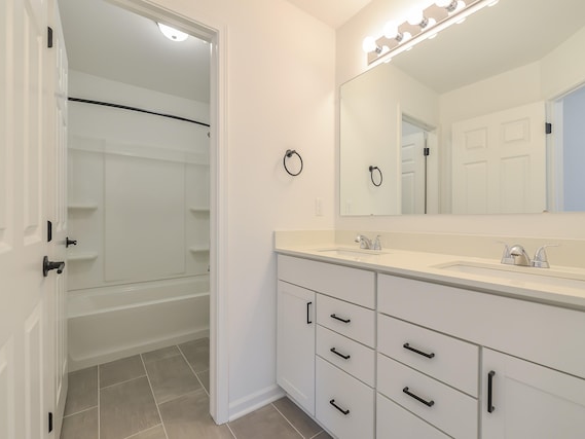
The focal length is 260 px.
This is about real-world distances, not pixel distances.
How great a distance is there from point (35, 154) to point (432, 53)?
183 cm

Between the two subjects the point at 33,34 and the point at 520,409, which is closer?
the point at 520,409

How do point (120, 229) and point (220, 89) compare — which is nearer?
point (220, 89)

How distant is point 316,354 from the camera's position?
1.28 meters

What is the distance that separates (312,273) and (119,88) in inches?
108

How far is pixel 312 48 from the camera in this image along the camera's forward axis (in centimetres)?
178

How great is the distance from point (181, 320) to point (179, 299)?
182 millimetres

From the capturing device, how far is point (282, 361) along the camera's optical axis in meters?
1.51

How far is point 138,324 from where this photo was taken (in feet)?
6.77

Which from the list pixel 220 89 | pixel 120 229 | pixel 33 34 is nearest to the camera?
pixel 33 34

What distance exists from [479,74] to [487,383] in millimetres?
1334

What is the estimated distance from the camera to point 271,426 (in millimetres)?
1351

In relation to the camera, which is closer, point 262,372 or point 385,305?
point 385,305

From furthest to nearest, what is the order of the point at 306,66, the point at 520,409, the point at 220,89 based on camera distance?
the point at 306,66
the point at 220,89
the point at 520,409

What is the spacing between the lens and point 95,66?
7.68 feet

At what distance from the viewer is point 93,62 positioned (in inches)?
89.9

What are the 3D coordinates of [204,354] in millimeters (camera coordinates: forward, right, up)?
(2083, -702, -1070)

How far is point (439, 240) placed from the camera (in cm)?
135

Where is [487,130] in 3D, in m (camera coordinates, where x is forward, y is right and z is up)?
(1.22, 0.92, 0.42)

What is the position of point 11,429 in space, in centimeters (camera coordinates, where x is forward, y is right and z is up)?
(60, -64, -48)

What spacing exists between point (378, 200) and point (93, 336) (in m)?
2.24

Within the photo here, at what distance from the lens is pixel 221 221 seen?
1377 millimetres

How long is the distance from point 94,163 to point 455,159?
9.67 feet
